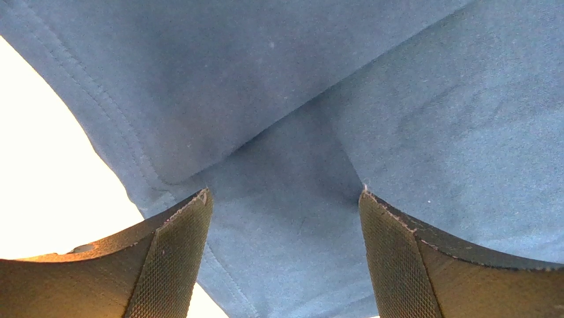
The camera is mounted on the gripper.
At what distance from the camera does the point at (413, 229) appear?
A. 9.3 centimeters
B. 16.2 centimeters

A

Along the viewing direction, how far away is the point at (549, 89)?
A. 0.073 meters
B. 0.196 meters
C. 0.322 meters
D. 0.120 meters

D

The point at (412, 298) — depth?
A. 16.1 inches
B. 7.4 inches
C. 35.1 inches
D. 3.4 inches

D

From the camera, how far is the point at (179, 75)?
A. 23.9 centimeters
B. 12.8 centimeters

B

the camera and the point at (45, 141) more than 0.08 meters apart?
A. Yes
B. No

A

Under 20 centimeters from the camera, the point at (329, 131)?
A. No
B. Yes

B

